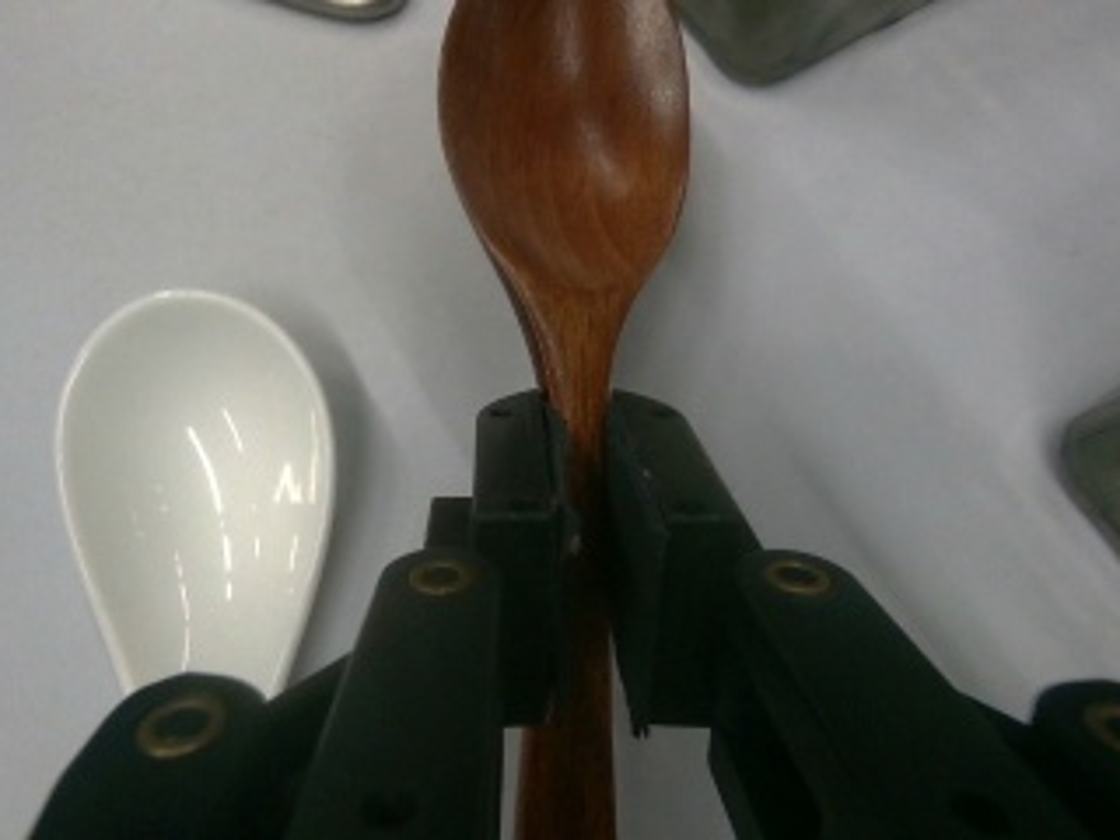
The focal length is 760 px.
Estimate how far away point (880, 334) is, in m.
0.14
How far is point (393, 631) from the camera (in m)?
0.06
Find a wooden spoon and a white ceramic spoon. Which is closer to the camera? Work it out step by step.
Wooden spoon: at (565, 127), depth ≈ 9.5 cm
White ceramic spoon: at (194, 418), depth ≈ 12.3 cm
Compare the depths: 9.5 < 12.3
Closer: wooden spoon
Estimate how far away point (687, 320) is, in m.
0.14
